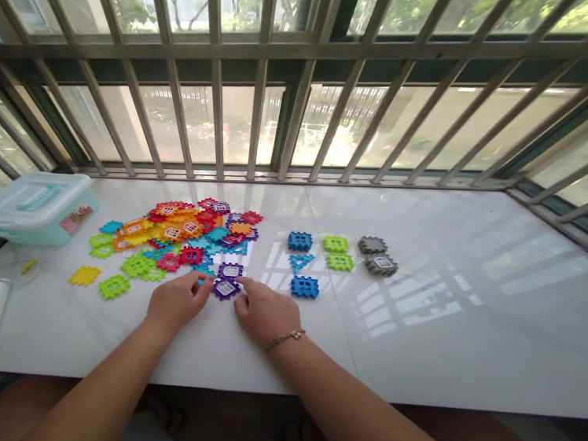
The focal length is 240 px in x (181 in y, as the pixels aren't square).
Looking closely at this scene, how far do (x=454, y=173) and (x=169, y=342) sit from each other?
0.97m

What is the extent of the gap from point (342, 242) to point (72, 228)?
0.67 metres

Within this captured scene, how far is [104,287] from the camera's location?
40.6 centimetres

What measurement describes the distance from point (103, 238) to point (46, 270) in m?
0.14

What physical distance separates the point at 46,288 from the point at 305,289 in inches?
20.95

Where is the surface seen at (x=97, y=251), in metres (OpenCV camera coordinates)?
(-0.450, 0.096, 0.470)

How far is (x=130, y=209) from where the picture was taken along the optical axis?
0.70 m

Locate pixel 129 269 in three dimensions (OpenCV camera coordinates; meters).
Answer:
(-0.347, 0.141, 0.451)

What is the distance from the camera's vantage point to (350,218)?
1.06 metres

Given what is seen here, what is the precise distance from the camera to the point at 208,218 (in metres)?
0.61

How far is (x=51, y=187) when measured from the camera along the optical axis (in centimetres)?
44.7

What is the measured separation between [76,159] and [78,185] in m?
0.34

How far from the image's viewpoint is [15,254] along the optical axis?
425mm

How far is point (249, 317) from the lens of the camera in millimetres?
397

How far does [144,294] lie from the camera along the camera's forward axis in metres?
0.42

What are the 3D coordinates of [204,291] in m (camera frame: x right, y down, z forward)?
(-0.157, 0.169, 0.409)

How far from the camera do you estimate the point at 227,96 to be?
17.169 ft
